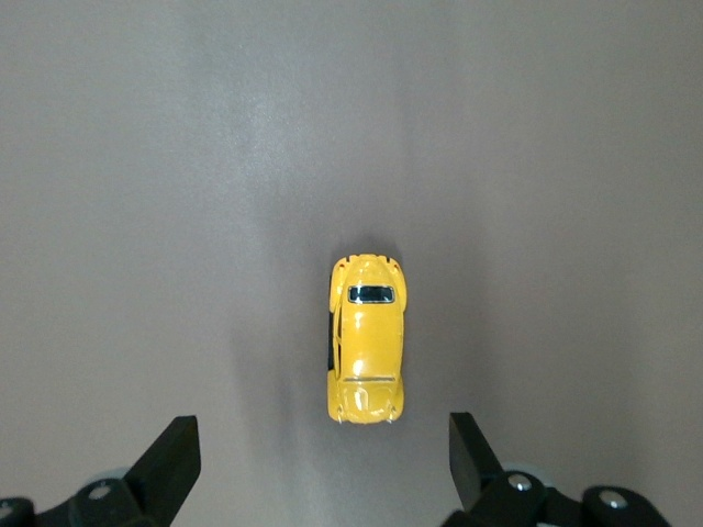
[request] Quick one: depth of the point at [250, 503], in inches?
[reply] It's about 11.5 inches away.
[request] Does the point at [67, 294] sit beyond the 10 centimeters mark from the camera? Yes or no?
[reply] yes
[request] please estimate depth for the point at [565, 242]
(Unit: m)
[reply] Close to 0.283 meters.
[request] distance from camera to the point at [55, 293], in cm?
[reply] I'd estimate 26.6 centimeters.
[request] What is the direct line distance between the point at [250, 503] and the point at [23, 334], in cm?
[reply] They're about 18.6 centimeters apart.
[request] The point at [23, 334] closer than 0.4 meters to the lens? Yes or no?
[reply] yes
